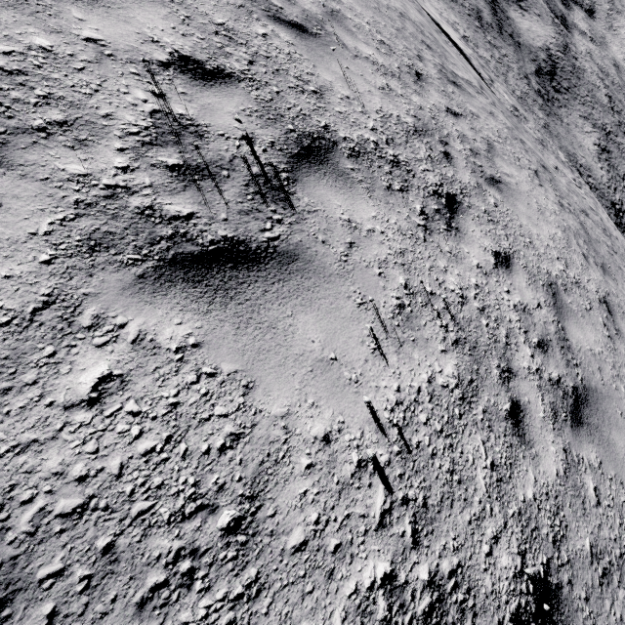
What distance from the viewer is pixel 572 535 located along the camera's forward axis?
8.16 ft

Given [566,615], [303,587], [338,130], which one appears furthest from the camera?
[338,130]

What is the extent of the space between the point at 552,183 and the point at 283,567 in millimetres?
11406

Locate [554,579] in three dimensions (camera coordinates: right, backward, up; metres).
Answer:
(1.70, -2.20, -1.88)

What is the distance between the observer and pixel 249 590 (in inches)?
52.4

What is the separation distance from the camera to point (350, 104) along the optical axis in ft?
12.9

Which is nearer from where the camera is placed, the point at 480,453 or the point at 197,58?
the point at 480,453

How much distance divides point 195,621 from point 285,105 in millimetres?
3815

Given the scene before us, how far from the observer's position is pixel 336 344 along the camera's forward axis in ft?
7.01

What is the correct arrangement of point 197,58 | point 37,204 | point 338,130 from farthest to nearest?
1. point 338,130
2. point 197,58
3. point 37,204

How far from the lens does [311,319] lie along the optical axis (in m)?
2.12

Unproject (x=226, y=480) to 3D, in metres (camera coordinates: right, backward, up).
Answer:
(-0.40, -1.45, -0.78)

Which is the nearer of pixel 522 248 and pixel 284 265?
pixel 284 265

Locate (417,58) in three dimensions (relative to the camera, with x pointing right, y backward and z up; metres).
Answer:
(2.41, -7.17, 5.84)

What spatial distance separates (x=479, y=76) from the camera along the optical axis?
1689 centimetres

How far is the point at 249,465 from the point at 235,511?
0.63ft

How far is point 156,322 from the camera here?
1.61 m

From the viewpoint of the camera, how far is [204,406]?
1543 mm

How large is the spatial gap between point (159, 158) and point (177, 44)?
1.41 metres

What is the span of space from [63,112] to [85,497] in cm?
212

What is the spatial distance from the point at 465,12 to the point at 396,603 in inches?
2363

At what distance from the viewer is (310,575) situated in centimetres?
146

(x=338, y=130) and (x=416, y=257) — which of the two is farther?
(x=338, y=130)
